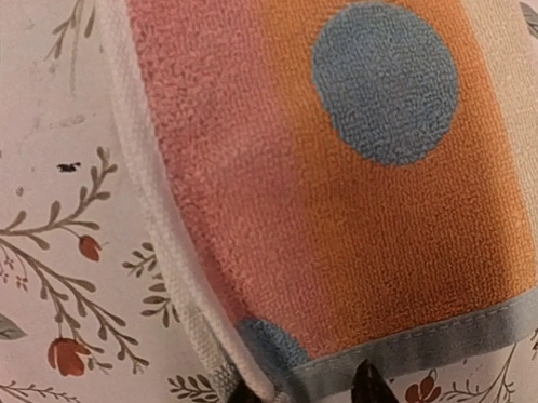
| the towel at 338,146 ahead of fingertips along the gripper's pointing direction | 3 centimetres |
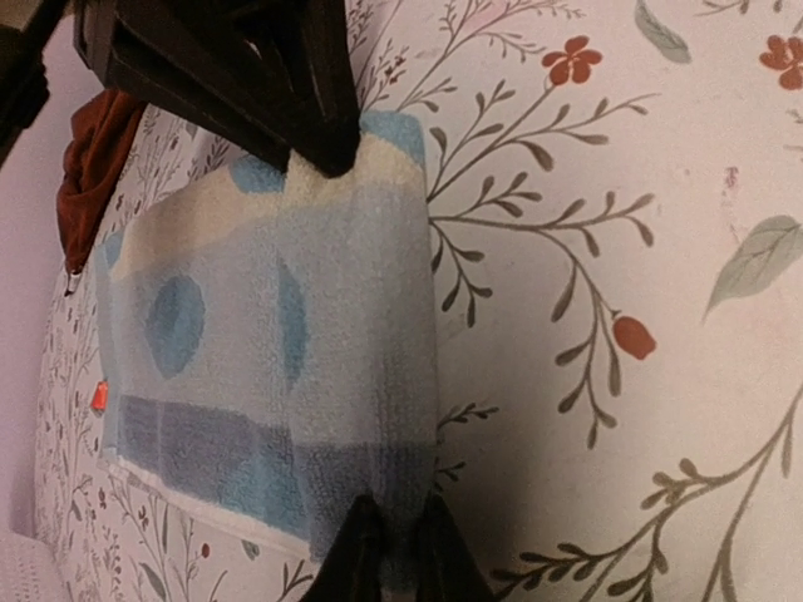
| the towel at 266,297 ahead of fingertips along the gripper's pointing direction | 5 centimetres |
